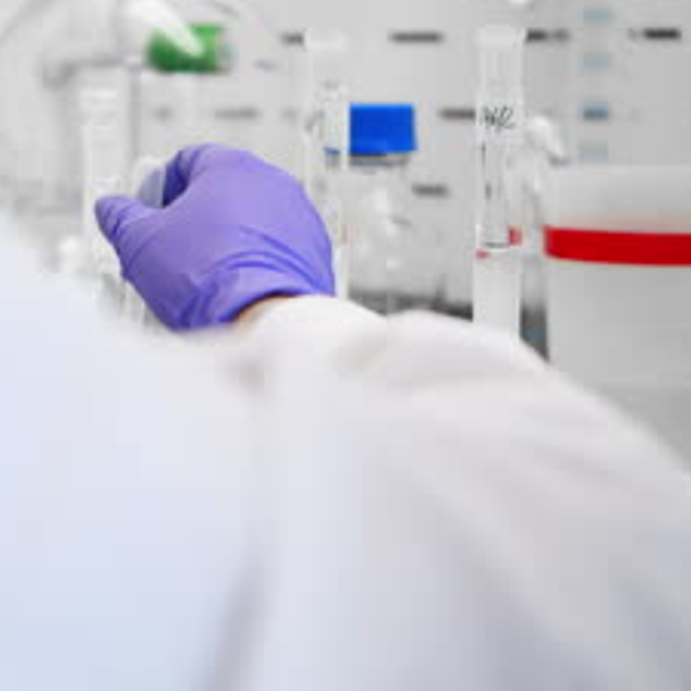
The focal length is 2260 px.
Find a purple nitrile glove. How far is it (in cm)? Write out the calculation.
Location: (219, 238)
Endpoints: (112, 241), (327, 238)
Apparent size = sqrt((327 - 112)**2 + (241 - 238)**2) = 215 px
Physical size ~ 10.5 cm
Depth = focal length * physical size / apparent size = 2260 * 10.5 / 215 = 110.4 cm
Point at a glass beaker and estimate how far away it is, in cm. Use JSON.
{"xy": [661, 290], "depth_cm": 125.3}
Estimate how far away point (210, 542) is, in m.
0.77
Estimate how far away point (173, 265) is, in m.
1.09
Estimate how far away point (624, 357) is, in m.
1.27
